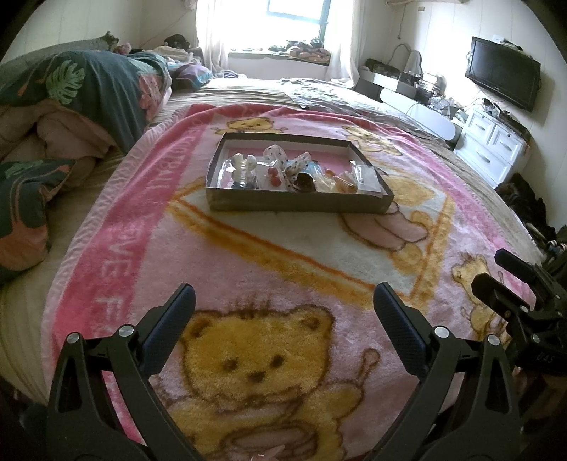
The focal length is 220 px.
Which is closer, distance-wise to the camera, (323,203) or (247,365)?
(247,365)

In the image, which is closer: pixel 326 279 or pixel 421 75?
pixel 326 279

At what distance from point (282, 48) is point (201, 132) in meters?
2.692

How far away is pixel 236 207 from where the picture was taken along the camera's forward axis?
0.312 meters

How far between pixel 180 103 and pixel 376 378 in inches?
43.14

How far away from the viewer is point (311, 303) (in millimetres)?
219

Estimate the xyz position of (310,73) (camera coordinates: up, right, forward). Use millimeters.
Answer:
(2015, 357, 2354)

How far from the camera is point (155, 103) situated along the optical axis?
1.391 feet

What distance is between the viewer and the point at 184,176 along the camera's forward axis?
37.2 cm

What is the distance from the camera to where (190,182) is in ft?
1.178

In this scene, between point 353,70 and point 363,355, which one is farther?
point 353,70

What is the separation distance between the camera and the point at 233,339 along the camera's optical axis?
0.179 m

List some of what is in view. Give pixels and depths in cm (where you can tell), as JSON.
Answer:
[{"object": "dotted bow", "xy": [275, 153], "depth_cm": 36.9}, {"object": "shallow dark box", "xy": [298, 205], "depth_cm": 32.0}, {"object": "coiled peach band", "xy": [343, 183]}, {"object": "pink bear blanket", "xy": [248, 270], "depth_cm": 24.2}]

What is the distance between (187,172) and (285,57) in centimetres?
272.3

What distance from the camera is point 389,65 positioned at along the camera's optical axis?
220.1cm

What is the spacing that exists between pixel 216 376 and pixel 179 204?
0.256 meters

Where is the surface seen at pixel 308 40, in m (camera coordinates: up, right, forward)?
(2.450, 0.331, 2.104)

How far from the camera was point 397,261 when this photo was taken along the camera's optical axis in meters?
0.276
